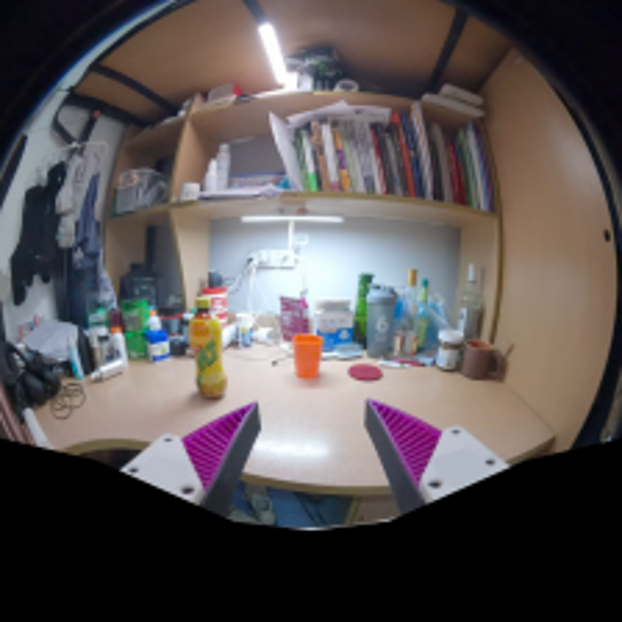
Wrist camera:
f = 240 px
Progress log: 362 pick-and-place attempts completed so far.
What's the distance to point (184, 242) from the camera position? It's 28.1 in away.
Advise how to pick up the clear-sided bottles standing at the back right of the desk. Grip one gently around its body and lift it straight up, so it doesn't knock the bottles beside it.
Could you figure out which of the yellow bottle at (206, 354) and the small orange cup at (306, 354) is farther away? The small orange cup lies farther out.
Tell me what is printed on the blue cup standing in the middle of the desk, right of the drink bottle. The cup in the middle of the desk is orange, not blue, and no print can be made out on it.
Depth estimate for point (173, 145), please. Its depth is about 29.3 in.
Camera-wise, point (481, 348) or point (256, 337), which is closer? Point (481, 348), by the look of it.
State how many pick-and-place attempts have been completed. 362 attempts
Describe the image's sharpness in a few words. Somewhat blurry and low resolution.
